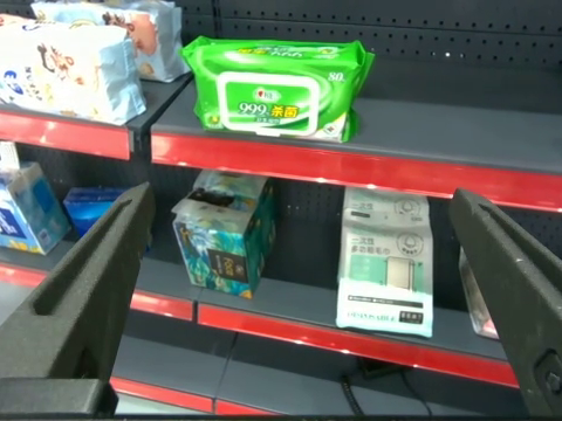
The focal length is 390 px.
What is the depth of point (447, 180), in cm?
43.9
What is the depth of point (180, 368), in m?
0.952
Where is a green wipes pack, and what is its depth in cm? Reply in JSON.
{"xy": [276, 87], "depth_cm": 41.6}
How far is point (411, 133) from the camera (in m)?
0.472
